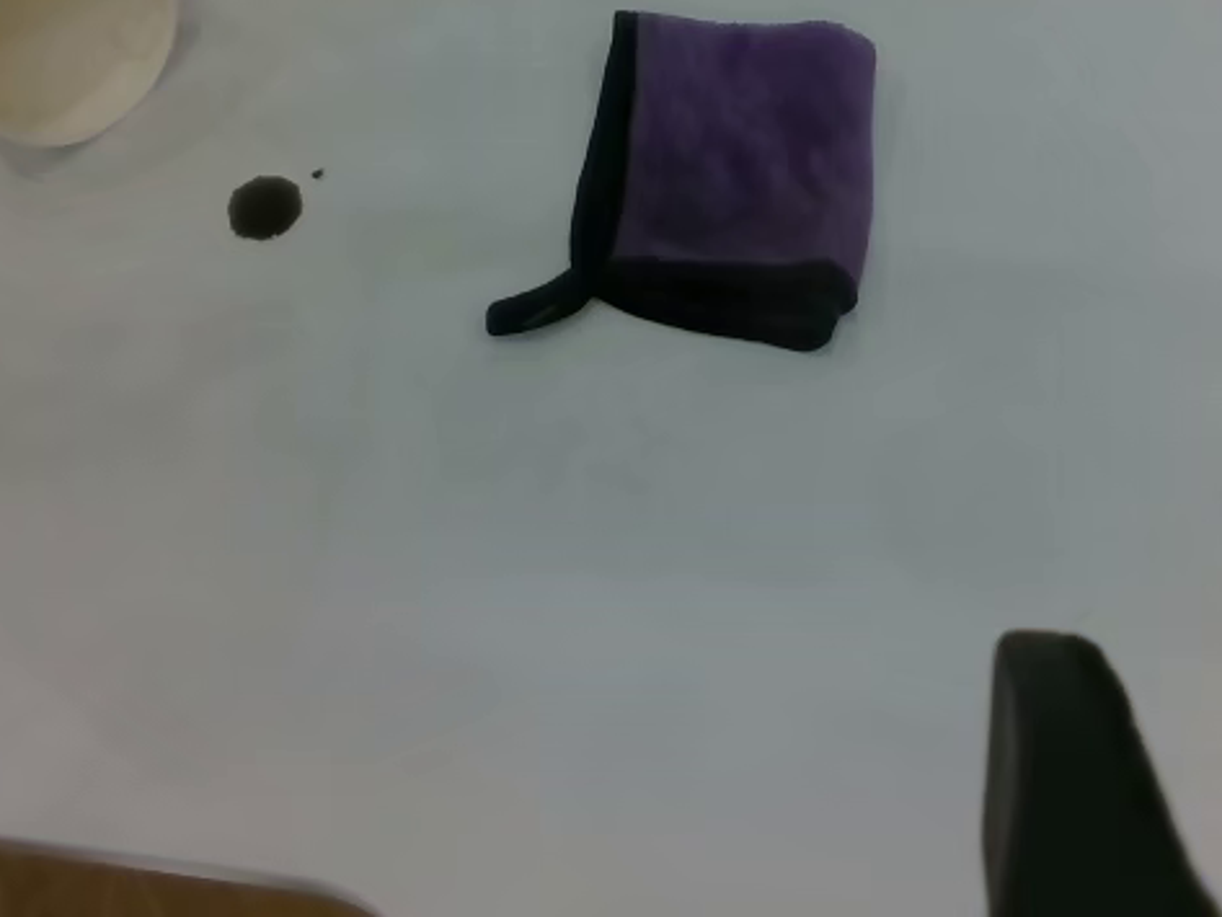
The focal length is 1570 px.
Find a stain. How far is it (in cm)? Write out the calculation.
Location: (262, 207)
Opposite edges: (228, 209), (300, 209)
Apparent span = 300 − 228 = 72 px
Actual span ≈ 2.6 cm
Distance = focal length × actual span ÷ apparent span = 1570 × 2.6 ÷ 72 = 56.7 cm
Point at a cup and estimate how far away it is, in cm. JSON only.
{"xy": [34, 16], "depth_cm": 57.8}
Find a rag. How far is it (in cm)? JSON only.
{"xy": [732, 171], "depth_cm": 55.2}
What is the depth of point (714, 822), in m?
0.46
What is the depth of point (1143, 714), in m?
0.47
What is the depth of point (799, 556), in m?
0.50
